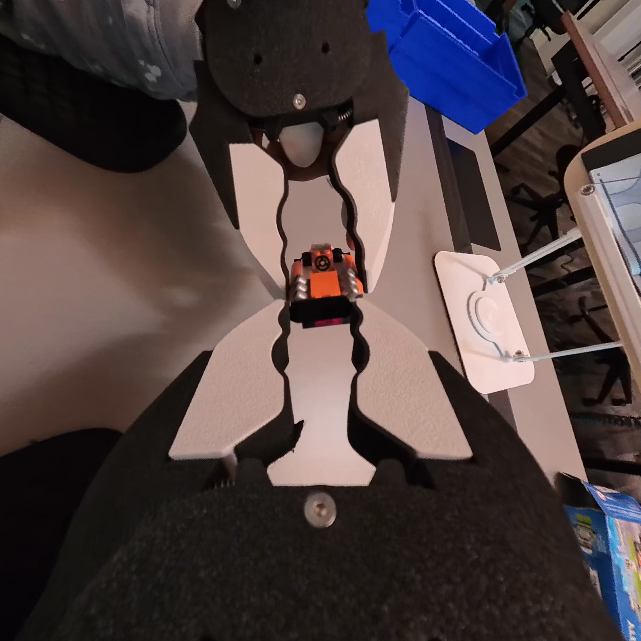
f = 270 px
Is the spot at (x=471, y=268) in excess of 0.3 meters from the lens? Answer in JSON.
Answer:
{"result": true}
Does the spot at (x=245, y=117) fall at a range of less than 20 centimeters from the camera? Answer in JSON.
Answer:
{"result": true}
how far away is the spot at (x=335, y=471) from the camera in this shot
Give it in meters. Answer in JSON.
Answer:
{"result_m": 0.268}
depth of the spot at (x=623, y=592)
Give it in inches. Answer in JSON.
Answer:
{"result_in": 12.6}
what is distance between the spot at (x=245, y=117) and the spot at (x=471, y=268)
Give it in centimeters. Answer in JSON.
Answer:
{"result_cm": 43.9}
